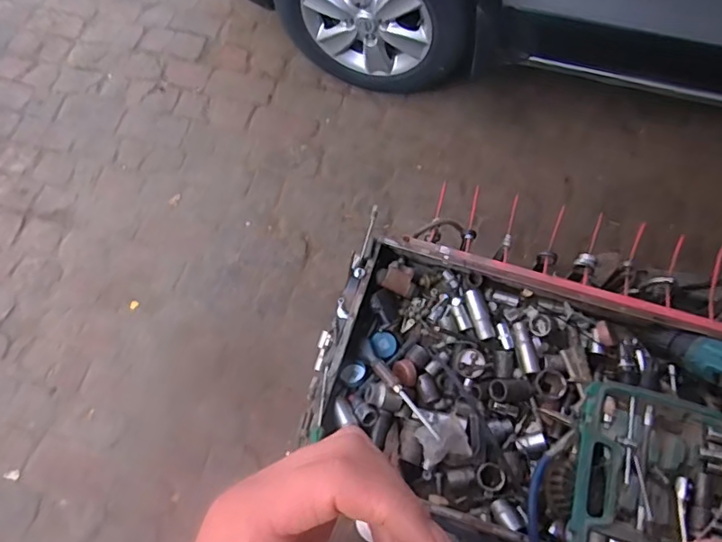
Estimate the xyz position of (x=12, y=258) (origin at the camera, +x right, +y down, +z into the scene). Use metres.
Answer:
(-1.069, -0.037, 1.633)

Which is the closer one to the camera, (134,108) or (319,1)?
(319,1)

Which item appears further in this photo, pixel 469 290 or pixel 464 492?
pixel 469 290

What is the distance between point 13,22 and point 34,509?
1735mm

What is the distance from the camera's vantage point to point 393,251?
2.652 ft

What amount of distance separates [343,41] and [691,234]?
1.160 metres

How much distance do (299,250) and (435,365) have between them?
0.892m

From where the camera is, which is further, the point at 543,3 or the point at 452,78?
the point at 452,78

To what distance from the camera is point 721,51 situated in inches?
51.16

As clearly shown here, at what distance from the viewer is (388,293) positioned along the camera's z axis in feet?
2.594

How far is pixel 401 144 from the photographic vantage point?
1650 mm

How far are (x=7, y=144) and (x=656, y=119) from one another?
2041mm

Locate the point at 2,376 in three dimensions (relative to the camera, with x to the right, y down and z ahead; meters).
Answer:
(-0.999, 0.295, 1.484)

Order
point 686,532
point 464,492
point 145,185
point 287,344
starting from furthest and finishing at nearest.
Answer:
1. point 145,185
2. point 287,344
3. point 464,492
4. point 686,532

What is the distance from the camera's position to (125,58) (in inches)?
74.40

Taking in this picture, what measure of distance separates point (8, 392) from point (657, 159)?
6.339 ft

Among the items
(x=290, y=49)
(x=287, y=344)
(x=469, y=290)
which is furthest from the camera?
(x=290, y=49)

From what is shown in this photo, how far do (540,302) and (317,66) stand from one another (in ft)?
4.397

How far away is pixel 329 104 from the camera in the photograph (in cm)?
174.6

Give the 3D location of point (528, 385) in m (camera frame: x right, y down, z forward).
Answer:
(0.232, 0.158, 0.735)

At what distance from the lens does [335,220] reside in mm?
1600

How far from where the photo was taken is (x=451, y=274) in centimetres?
80.8

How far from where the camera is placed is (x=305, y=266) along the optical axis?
1560 mm
